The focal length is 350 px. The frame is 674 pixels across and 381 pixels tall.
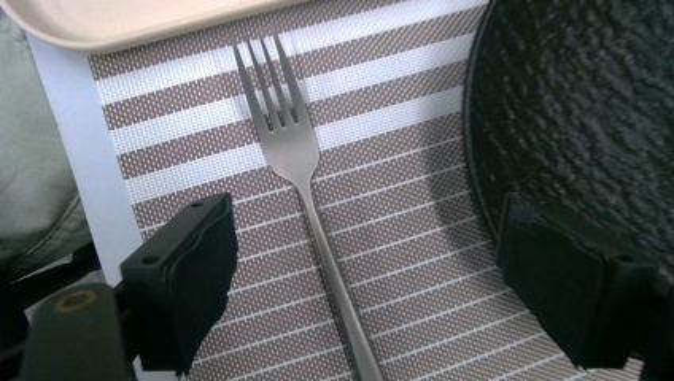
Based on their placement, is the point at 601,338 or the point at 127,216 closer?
the point at 601,338

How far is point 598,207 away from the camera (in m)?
0.157

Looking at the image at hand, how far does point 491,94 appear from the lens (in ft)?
0.476

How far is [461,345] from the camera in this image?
0.167 m

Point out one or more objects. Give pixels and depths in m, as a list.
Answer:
- fork (307, 186): 0.156 m

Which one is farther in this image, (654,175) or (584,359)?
(654,175)

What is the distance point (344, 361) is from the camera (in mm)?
162

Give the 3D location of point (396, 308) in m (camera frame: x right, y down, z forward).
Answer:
(0.028, 0.056, 0.163)

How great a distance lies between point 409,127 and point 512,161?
0.154 feet

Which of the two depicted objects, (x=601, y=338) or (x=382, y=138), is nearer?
(x=601, y=338)

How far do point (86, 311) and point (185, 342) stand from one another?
0.064 feet

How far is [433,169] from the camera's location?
6.38 inches

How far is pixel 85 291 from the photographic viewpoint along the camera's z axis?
0.206ft

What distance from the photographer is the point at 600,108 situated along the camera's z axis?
0.519ft

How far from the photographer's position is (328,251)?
0.521ft

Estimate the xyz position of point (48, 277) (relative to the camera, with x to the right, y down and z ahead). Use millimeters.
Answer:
(-257, 78, 306)

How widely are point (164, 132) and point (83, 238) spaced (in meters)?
0.194

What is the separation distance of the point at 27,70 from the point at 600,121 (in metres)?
0.307
